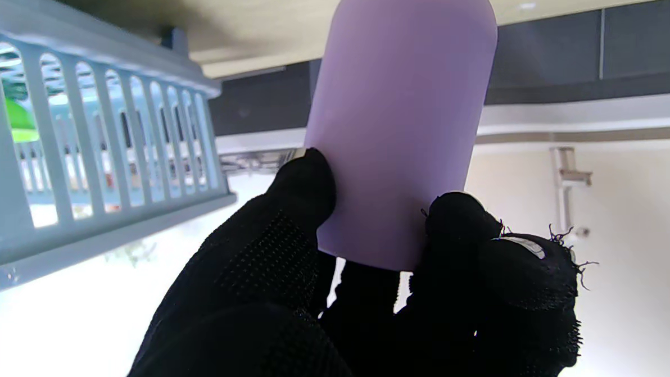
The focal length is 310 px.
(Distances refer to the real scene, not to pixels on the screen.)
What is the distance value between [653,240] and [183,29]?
54.8 centimetres

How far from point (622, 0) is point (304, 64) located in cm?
38.6

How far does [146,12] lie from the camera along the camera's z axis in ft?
0.916

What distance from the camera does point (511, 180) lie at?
374mm

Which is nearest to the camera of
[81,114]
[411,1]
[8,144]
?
[411,1]

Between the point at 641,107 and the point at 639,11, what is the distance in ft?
0.317

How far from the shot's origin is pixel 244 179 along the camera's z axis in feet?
1.882

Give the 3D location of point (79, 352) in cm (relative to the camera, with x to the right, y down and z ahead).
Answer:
(-68.0, 43.8, 80.1)

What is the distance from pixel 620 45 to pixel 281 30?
363 mm

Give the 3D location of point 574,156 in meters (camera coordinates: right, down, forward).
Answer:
(0.271, -0.036, 0.347)

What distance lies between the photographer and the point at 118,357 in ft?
2.514

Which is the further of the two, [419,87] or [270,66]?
[270,66]

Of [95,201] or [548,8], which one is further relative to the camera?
[548,8]

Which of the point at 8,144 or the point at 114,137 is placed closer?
the point at 8,144

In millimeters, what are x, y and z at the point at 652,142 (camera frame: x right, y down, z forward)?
(339, -49, 326)

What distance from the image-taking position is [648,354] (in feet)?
1.113

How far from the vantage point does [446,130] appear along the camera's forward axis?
0.357 ft

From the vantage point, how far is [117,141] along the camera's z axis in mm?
221

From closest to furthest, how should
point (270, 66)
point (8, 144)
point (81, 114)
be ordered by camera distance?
point (8, 144) < point (81, 114) < point (270, 66)

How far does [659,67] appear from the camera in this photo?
315 mm

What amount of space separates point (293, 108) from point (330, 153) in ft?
1.400

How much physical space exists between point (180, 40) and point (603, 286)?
0.539 m

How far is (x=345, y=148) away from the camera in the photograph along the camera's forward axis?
111mm
